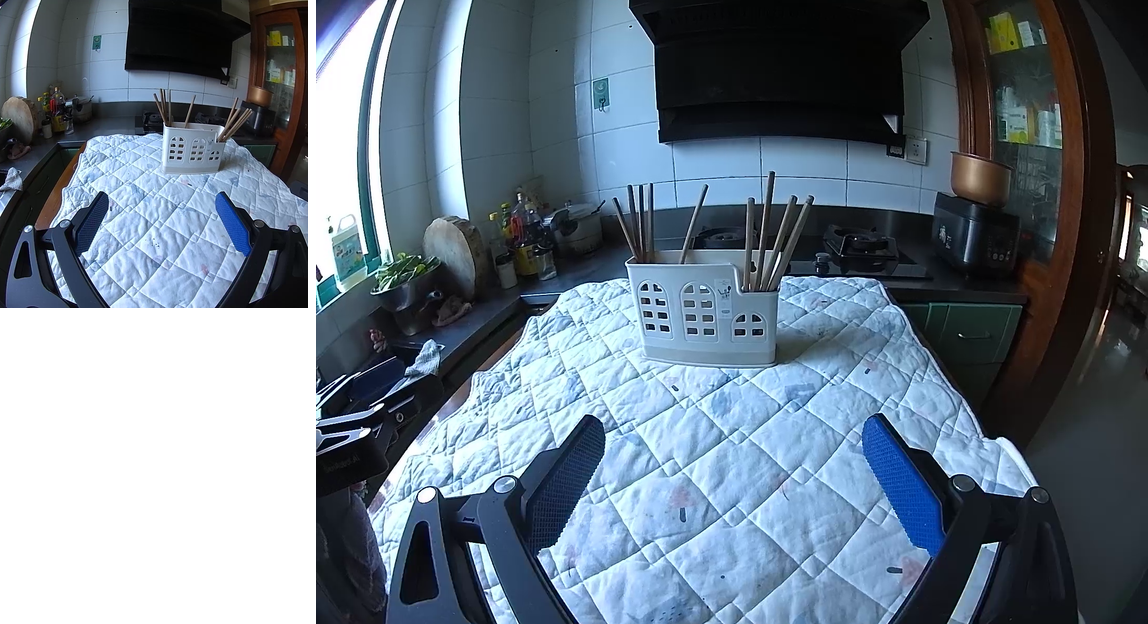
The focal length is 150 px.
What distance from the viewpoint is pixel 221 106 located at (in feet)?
4.053

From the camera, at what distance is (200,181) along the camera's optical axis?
408 mm

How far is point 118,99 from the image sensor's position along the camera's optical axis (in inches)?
44.39

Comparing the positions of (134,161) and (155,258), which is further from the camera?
(134,161)

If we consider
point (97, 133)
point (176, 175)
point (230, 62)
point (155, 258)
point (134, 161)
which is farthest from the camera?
point (230, 62)

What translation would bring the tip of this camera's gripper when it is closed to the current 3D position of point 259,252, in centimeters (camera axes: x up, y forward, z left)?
(-1.2, -8.8, -4.1)

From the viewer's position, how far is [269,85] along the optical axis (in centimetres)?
94.7

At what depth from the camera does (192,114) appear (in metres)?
1.229

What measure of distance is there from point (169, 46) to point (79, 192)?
1107 mm

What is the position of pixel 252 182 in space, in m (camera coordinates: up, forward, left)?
(-0.095, 0.392, -0.318)

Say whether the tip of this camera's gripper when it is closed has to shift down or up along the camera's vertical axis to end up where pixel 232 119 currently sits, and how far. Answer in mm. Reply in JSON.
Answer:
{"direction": "up", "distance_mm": 122}

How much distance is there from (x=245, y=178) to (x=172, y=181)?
251mm

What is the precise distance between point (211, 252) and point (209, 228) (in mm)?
61

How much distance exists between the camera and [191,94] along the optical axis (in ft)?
3.863

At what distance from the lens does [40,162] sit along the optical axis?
0.507m

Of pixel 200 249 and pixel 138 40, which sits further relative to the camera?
pixel 138 40

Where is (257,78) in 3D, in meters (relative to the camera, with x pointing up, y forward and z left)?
(0.757, 1.031, -1.019)

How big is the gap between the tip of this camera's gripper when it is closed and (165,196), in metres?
0.234

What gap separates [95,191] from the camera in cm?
35.8

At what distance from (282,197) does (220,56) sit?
1.166 m

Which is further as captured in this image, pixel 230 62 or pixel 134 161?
pixel 230 62

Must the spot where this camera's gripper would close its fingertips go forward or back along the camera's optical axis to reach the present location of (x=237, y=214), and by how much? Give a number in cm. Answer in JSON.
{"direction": "back", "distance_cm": 5.5}

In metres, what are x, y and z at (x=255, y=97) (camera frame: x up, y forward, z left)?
(0.441, 0.871, -0.787)

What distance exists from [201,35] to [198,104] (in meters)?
0.636

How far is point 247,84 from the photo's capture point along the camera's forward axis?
1159 millimetres

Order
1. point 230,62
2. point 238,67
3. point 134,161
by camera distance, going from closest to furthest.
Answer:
point 134,161, point 230,62, point 238,67

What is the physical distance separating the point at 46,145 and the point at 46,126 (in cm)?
13.9
